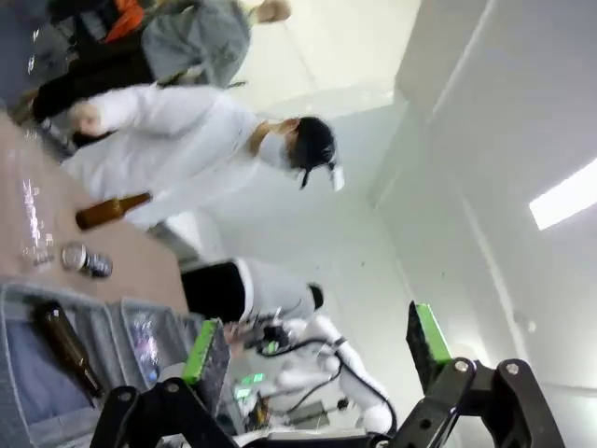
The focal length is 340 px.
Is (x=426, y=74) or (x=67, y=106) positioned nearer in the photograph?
(x=67, y=106)

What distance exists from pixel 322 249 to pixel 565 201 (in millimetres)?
2923

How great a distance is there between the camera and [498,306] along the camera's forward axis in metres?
2.114

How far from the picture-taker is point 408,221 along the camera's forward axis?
10.777 feet

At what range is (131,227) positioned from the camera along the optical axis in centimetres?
96.5

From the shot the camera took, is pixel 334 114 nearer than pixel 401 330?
Yes

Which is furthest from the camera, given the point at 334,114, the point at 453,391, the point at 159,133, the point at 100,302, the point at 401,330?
the point at 401,330

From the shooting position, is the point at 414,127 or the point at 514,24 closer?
the point at 514,24

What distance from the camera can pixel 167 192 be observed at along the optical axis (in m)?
0.944

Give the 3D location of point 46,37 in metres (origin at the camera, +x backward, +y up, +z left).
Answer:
(-1.573, 1.310, 1.729)

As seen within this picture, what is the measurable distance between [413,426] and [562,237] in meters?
1.917

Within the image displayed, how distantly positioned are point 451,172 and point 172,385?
2479mm

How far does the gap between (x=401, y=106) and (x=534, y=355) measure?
210.6 cm

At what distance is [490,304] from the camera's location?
2.226 metres

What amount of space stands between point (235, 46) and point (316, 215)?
2898mm

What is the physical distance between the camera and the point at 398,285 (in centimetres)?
379.9

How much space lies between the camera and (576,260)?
1.345m

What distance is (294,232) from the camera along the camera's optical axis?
407.9 cm

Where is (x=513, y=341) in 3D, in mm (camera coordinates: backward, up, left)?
(-1996, -804, -1544)

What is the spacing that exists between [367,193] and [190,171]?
10.634 feet

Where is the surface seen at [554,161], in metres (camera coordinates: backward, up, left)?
(-1.305, 0.335, -1.260)

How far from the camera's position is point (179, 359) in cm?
82.4

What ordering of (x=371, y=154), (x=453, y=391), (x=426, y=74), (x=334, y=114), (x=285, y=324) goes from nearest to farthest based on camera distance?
1. (x=453, y=391)
2. (x=285, y=324)
3. (x=426, y=74)
4. (x=334, y=114)
5. (x=371, y=154)
